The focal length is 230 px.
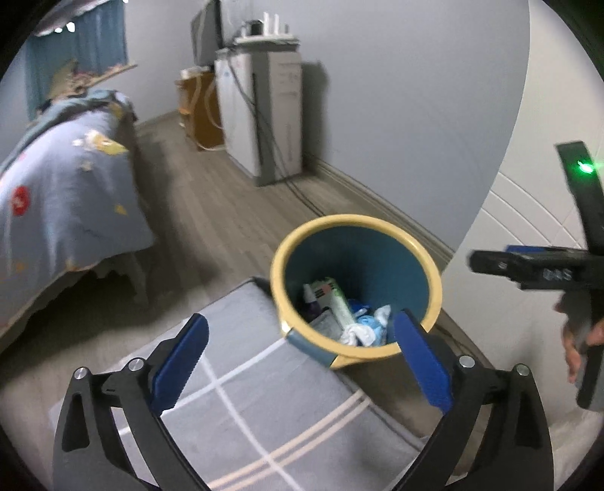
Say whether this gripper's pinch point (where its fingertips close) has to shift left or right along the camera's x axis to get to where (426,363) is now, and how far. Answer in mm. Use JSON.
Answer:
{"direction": "right", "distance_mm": 49}

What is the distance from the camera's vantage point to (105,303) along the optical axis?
54.7cm

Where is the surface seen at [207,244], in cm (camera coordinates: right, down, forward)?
(-31.8, -1.6, 73.6)

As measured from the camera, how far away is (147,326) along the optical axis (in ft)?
1.698

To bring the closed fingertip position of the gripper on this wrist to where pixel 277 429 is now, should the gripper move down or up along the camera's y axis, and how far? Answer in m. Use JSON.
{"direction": "down", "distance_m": 0.177}

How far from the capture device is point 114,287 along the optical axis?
59.3cm

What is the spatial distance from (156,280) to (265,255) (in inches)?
14.48

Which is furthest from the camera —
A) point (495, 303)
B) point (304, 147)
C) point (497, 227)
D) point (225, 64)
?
point (304, 147)

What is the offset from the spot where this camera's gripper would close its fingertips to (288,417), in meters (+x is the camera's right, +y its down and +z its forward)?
(-0.017, 0.164, 0.092)

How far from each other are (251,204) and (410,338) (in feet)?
2.811

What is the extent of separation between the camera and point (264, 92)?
2.283ft

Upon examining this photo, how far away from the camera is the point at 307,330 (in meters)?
0.267

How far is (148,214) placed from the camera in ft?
2.815

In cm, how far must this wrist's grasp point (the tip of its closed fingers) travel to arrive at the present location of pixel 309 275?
33.0

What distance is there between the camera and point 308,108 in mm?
878

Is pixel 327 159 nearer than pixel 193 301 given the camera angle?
No

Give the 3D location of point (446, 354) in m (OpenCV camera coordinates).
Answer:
(0.055, 0.040, 0.069)

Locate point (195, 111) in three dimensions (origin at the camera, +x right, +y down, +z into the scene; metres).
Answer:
(-0.634, -0.813, 1.096)

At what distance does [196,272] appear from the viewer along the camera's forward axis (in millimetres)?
657

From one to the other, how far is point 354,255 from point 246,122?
2.192 ft

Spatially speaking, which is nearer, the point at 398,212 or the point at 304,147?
the point at 398,212

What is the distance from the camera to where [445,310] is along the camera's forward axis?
0.552 meters

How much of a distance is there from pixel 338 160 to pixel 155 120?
104.94 inches

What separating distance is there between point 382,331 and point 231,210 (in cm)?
68.1

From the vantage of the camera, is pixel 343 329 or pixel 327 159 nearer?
pixel 343 329

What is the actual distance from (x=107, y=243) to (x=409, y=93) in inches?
34.53

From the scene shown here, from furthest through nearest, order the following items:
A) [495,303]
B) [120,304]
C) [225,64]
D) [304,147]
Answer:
[304,147] → [225,64] → [120,304] → [495,303]
